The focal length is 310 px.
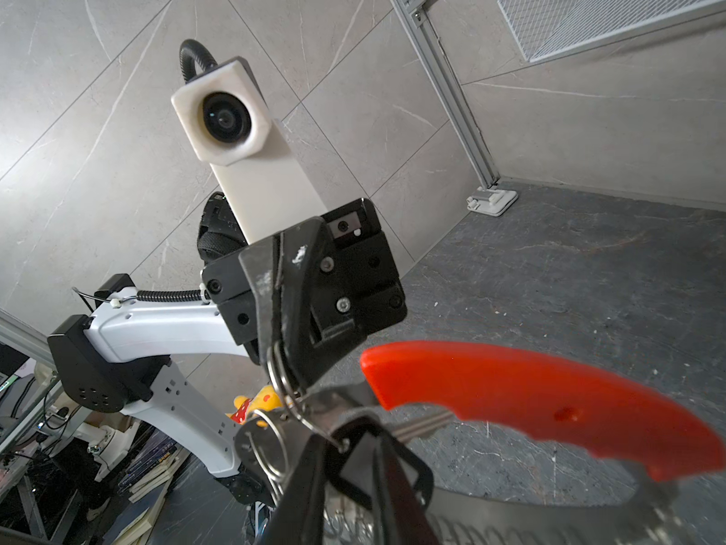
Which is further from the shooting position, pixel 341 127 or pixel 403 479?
pixel 341 127

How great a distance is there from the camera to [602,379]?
3.37 inches

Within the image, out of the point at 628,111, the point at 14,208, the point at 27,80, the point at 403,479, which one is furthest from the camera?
the point at 14,208

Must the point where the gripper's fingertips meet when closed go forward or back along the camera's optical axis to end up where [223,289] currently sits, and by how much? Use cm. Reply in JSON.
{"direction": "forward", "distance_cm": 6.1}

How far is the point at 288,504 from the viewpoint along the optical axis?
0.065 m

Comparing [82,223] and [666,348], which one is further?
[82,223]

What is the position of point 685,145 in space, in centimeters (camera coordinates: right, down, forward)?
(42.8, -15.8, 42.4)

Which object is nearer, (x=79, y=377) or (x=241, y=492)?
(x=79, y=377)

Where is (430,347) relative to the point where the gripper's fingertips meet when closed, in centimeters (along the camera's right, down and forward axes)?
(2.1, -3.2, -1.1)

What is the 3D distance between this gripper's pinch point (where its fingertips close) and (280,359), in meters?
0.034

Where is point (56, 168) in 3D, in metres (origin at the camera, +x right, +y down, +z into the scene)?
(-0.574, -0.181, 0.547)

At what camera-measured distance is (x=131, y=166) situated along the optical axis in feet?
1.911

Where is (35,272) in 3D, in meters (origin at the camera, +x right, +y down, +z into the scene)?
(-0.658, 0.000, 0.585)

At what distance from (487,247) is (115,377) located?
644 mm

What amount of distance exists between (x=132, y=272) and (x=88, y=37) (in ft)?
1.322

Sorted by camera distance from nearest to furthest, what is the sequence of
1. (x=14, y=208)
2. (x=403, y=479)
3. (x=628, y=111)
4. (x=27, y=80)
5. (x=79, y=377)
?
(x=403, y=479) → (x=79, y=377) → (x=628, y=111) → (x=27, y=80) → (x=14, y=208)

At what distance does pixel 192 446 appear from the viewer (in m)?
0.429

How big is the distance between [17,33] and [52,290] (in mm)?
427

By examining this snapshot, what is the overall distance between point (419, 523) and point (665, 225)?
1.905 ft

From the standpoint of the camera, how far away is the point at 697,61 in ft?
1.174

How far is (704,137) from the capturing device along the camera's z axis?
0.401 metres

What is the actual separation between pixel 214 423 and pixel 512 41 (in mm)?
749

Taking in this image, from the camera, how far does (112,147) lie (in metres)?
0.564

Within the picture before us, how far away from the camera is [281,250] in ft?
0.444

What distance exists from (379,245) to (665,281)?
0.450m

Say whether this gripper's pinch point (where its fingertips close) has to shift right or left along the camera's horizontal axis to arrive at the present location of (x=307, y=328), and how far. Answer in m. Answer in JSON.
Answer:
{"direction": "left", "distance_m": 0.018}

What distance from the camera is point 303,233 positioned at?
0.140 m
